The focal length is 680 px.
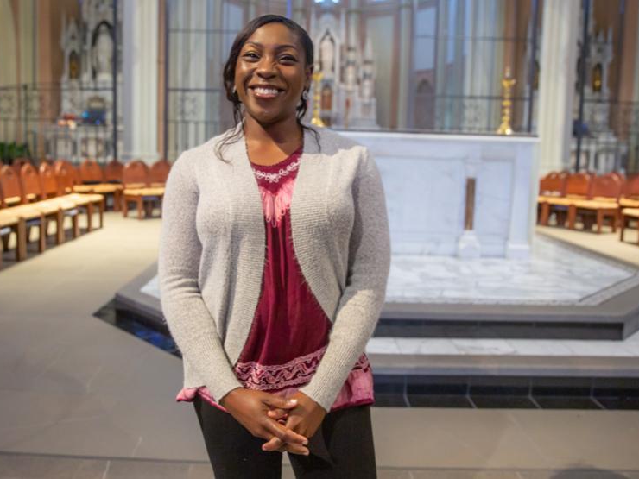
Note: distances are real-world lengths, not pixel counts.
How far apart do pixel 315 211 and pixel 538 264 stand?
5333mm

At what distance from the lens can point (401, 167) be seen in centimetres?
631

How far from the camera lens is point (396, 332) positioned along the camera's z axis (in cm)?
430

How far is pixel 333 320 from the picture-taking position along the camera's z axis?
141cm

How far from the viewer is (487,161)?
20.8 ft

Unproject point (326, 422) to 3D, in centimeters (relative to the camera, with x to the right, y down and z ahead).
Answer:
(1, 38, 140)

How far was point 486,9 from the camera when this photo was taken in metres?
15.4

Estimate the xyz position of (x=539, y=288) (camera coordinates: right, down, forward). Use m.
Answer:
(1.64, 0.37, 5.15)

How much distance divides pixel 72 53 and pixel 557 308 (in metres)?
14.9

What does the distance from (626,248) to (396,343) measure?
5412 mm

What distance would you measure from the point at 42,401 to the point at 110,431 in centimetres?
51

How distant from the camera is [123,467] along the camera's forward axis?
8.55 ft

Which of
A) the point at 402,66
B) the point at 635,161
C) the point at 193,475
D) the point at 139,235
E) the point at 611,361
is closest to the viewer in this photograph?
the point at 193,475

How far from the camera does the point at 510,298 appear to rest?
4.76 meters

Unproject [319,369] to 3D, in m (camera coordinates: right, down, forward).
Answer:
(0.00, 0.26, 1.35)

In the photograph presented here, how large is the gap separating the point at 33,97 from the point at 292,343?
17162mm

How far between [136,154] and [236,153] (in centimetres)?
1146

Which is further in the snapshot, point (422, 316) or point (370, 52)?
point (370, 52)

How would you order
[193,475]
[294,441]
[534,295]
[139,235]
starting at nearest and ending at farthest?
1. [294,441]
2. [193,475]
3. [534,295]
4. [139,235]

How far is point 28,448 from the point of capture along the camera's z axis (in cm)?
272

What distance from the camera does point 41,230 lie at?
23.4 feet

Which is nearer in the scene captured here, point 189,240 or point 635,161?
point 189,240
